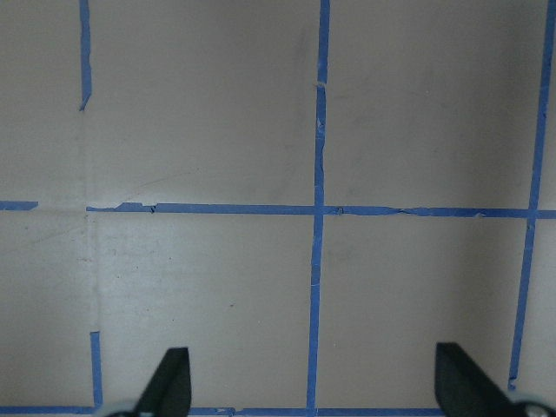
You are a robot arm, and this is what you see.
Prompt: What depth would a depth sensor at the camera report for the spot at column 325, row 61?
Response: 41.8 cm

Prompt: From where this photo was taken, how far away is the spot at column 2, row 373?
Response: 45.8 cm

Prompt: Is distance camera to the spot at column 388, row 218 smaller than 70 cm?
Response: yep

